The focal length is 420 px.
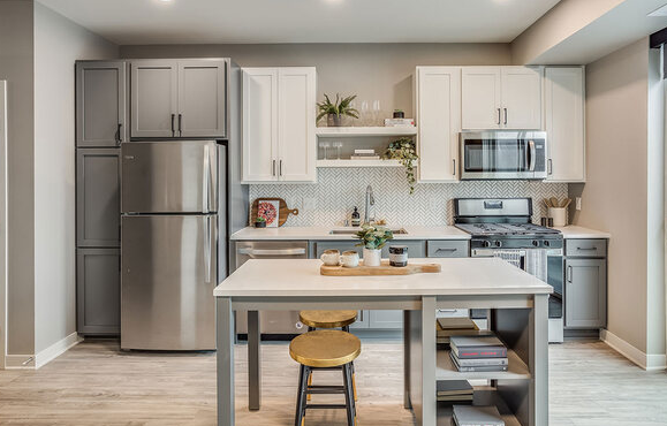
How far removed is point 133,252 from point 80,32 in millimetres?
1998

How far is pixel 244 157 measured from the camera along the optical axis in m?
3.89

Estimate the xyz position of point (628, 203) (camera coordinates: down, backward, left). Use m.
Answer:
(-0.08, -3.21, -2.32)

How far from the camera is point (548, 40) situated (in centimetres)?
336

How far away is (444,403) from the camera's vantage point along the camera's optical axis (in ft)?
7.50

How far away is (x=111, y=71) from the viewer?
12.0ft

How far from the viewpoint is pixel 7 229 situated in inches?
127

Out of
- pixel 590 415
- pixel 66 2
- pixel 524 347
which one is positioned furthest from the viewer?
pixel 66 2

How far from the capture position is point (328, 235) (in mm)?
3616

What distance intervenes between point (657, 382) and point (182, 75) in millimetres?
4313

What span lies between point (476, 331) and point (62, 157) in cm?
343

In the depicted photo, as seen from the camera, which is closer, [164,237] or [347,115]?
[164,237]

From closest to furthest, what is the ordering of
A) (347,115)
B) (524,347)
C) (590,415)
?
(524,347), (590,415), (347,115)

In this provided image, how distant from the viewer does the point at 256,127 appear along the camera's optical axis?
389 cm

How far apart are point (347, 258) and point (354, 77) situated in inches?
100

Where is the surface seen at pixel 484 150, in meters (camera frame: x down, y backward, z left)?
(-0.57, -3.77, -1.38)

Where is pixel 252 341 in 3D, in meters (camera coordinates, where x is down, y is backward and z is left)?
(0.77, -2.54, 0.48)

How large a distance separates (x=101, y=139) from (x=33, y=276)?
47.9 inches

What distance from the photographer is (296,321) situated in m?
3.68

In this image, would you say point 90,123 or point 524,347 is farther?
point 90,123

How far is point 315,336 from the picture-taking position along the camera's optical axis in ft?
7.07

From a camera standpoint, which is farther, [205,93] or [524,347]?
[205,93]

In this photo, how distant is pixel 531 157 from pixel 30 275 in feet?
13.8
